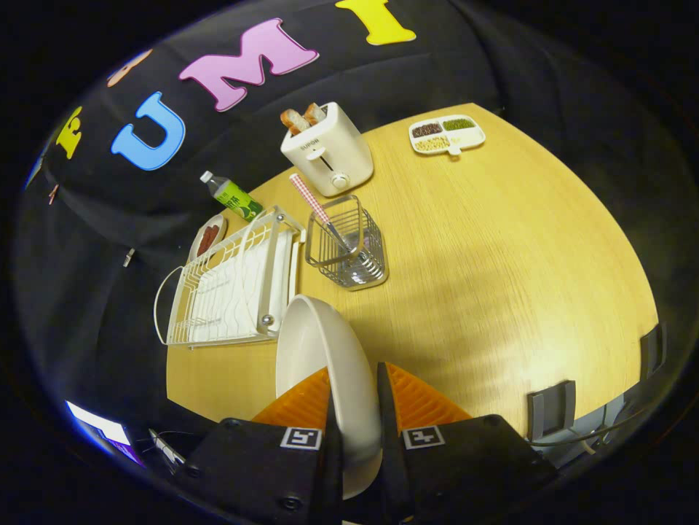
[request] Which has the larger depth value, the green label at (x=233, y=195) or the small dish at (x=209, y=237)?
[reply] The small dish.
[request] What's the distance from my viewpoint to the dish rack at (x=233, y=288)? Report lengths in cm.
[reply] 49.3 cm.
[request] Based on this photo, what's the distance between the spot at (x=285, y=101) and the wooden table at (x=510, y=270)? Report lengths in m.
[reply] 0.729 m.
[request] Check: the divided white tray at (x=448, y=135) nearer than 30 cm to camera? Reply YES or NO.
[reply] NO.
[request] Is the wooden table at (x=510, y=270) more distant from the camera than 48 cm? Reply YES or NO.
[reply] NO.
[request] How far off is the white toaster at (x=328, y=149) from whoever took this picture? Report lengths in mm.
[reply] 364 mm.
